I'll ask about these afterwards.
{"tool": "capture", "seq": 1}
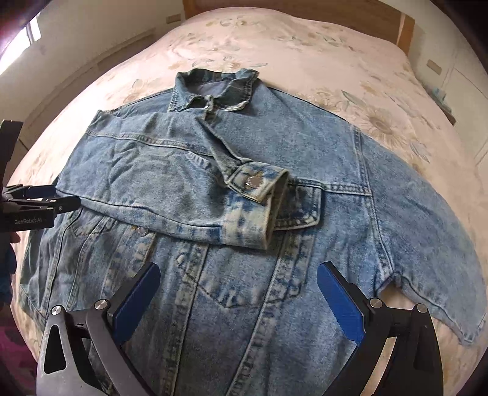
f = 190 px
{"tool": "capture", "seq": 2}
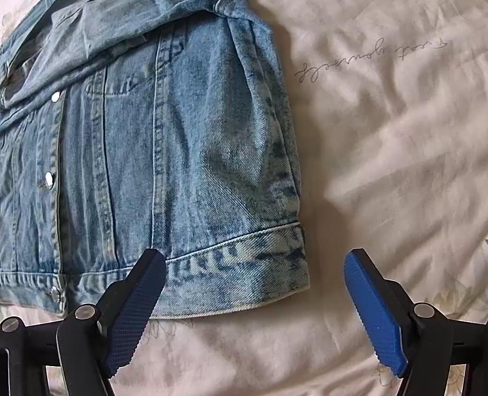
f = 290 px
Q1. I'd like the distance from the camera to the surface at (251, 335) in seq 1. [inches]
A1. 6 inches

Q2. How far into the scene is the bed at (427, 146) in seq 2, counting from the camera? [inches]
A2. 7 inches

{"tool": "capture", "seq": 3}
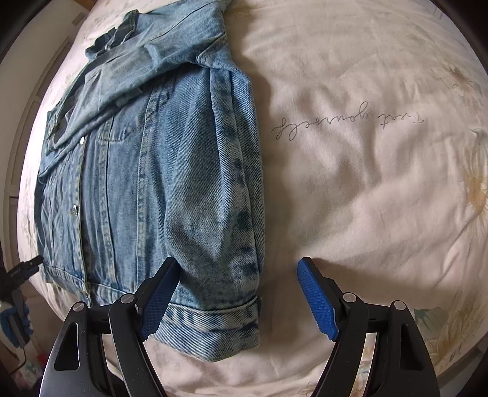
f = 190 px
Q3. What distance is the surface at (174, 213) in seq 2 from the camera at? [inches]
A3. 9 inches

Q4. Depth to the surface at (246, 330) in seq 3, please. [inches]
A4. 4 inches

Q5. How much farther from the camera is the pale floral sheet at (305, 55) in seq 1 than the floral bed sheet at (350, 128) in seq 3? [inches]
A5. 12 inches

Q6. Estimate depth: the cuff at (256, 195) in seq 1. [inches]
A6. 7 inches

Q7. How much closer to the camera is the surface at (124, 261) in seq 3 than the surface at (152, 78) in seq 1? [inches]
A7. 9 inches

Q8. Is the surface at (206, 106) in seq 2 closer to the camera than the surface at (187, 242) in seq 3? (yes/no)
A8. No

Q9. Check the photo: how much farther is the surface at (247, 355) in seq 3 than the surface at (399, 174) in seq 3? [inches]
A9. 1 inch

